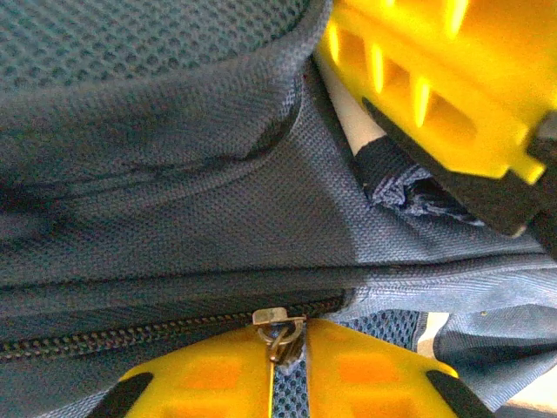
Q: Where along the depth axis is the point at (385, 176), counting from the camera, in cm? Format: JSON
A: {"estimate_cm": 7.1}
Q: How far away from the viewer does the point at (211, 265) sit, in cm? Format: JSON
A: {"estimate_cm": 7.4}
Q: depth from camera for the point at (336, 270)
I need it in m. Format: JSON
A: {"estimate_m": 0.082}
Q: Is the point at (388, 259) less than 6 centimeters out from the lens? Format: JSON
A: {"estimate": false}
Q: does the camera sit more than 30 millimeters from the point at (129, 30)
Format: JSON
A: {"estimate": true}
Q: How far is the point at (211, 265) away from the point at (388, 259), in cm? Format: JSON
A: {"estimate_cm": 4.3}
